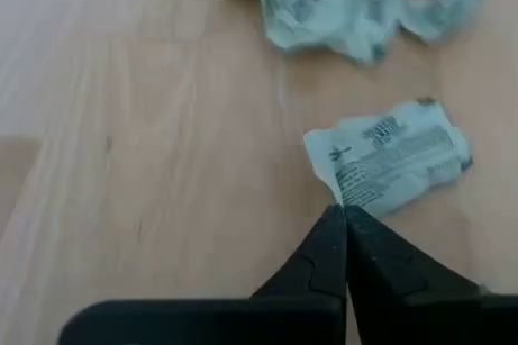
### gripper aperture needed for the single packet near (393, 155)?
A: 87 mm
B: 51 mm
C: 30 mm
D: 18 mm
C

### How long is it, the single packet near (393, 155)?
A: 48 mm
B: 104 mm
A

